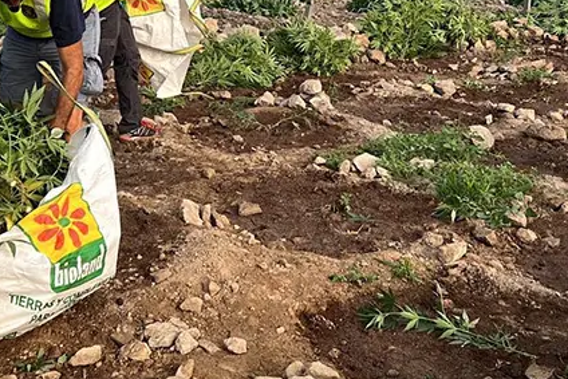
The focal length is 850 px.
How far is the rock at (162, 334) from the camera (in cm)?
330.5
